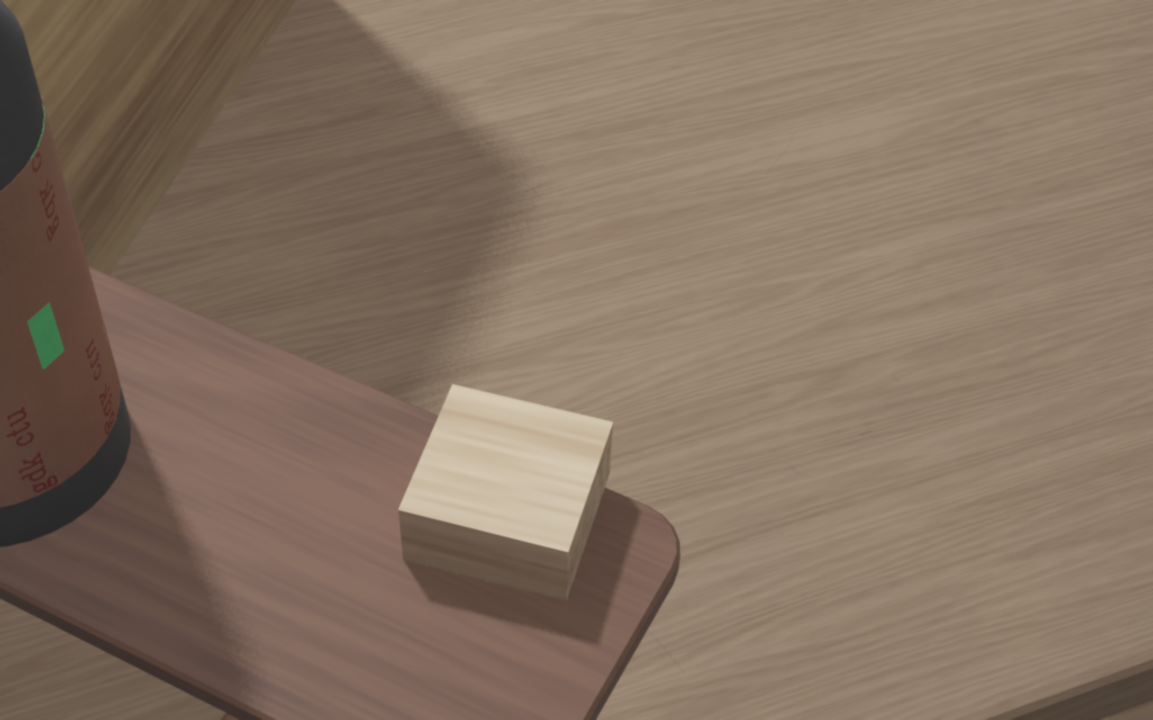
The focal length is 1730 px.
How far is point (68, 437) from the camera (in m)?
0.390
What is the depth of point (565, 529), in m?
0.386
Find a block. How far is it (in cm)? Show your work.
Location: (506, 491)
Edges: (416, 467), (595, 513)
Span in the image = √((595 - 416)² + (513 - 467)²) = 185 px
Real span ≈ 4.3 cm
Depth = focal length × real span / span in the image = 1730 × 4.3 / 185 = 40.2 cm
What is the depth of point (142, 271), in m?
0.656
